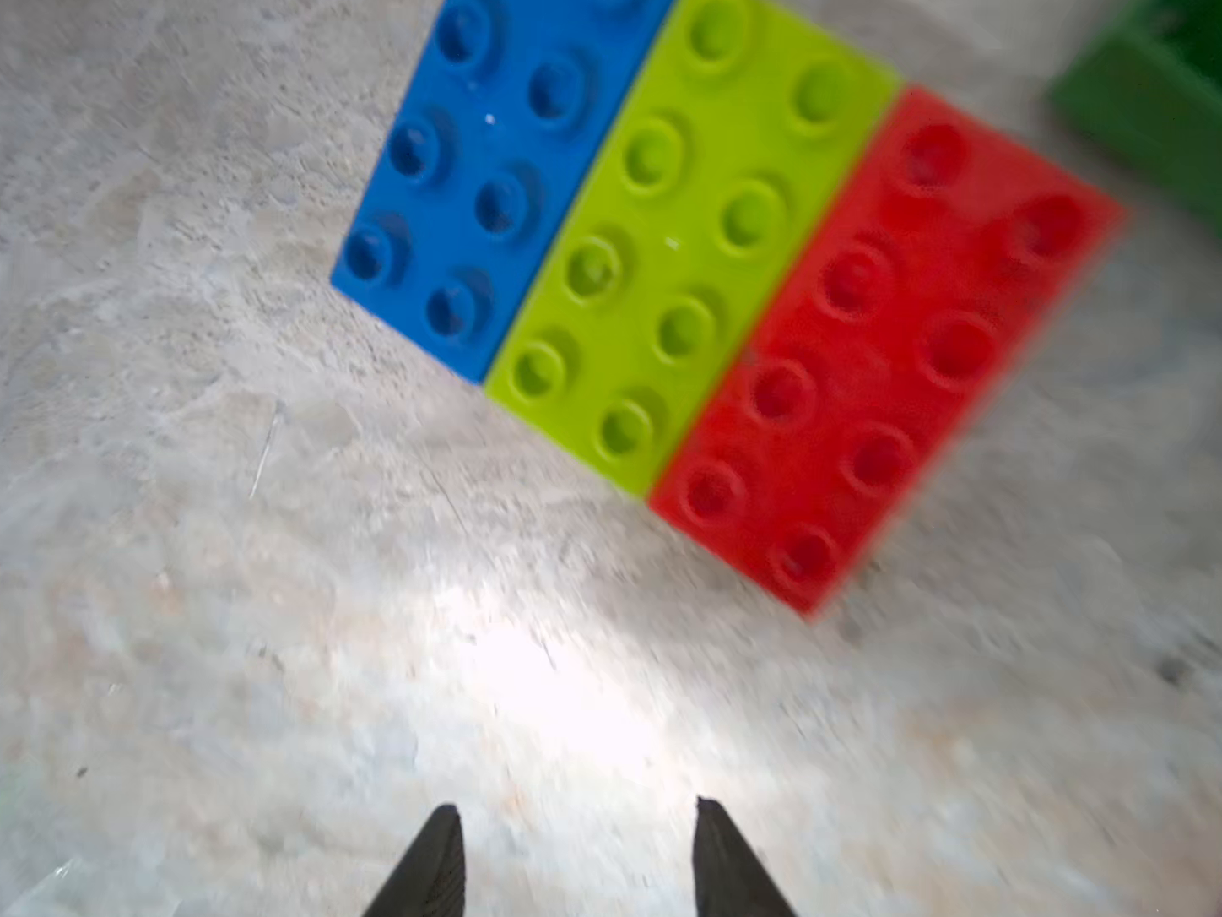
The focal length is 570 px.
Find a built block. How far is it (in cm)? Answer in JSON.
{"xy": [958, 236], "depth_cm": 8.1}
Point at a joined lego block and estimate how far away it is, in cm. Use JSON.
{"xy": [755, 109], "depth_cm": 8.3}
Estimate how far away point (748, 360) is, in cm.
8.9
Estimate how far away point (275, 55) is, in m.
0.138
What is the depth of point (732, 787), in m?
0.137
